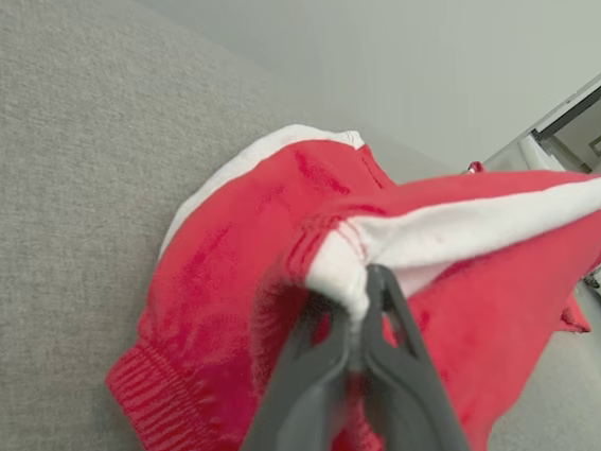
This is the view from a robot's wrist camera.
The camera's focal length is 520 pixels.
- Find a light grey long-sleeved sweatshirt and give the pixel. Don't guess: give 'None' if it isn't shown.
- None
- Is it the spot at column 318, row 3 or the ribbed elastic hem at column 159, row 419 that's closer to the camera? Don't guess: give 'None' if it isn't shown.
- the ribbed elastic hem at column 159, row 419
